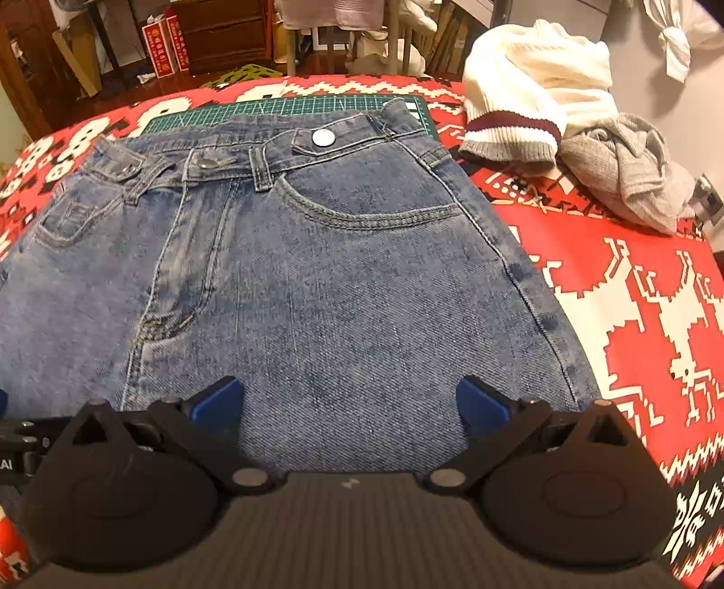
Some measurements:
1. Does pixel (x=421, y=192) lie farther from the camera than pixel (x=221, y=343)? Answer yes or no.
Yes
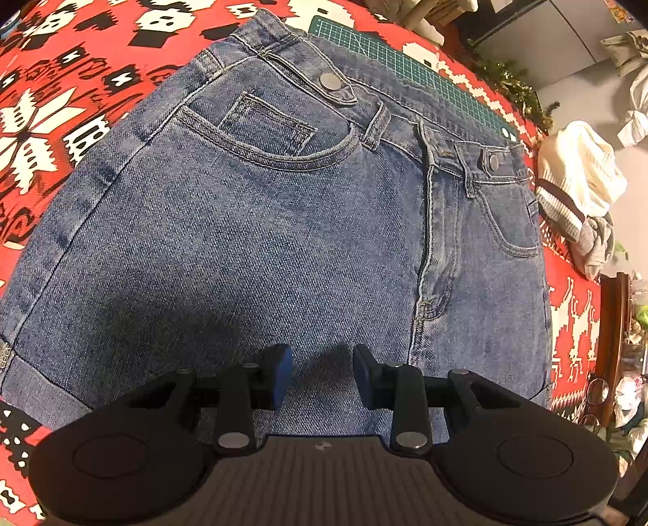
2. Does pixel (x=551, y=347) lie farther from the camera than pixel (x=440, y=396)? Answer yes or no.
Yes
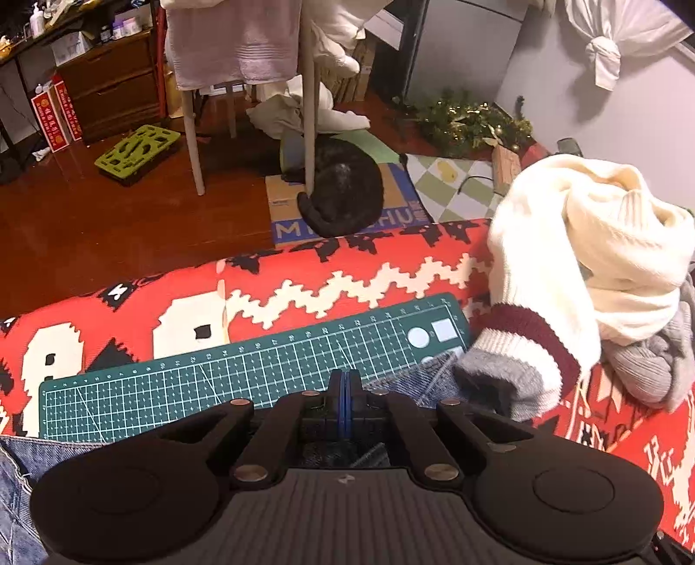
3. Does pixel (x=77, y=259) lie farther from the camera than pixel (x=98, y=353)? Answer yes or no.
Yes
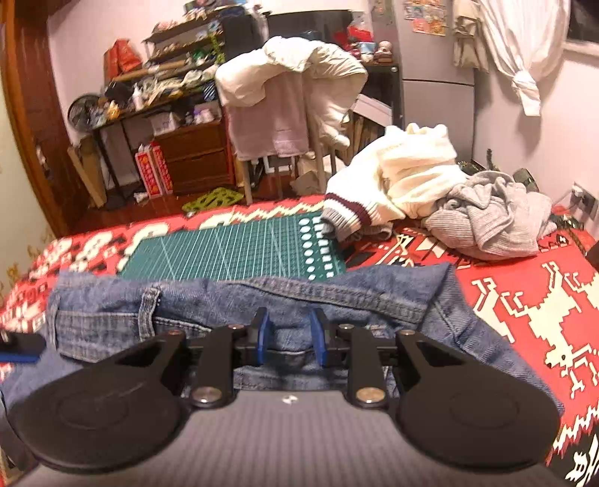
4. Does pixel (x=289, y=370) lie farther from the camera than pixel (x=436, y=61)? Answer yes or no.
No
